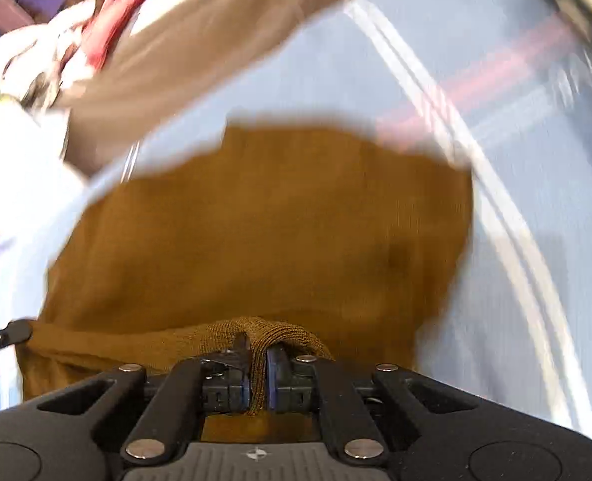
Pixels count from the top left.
The spot at pixel (419,192) further away than the spot at pixel (174,131)? Answer yes or no.
Answer:
no
Now determine: the spot at pixel (502,98) or the spot at pixel (177,207), which is farther from the camera? Reply in plain English.
Answer:
The more distant is the spot at pixel (177,207).
please estimate depth for the spot at pixel (441,280)
(Unit: metres) Reply in plain English.
Answer:
Its depth is about 0.20 metres.
From where this photo was taken, how far away is the spot at pixel (124,387)? (Unit: metres) Reply in plain English.
Answer:
Approximately 0.07 metres.
Please report the distance between the lens and the spot at pixel (213,400). (Unit: metres) Reply in plain English.
Answer:
It's roughly 0.08 metres from the lens.
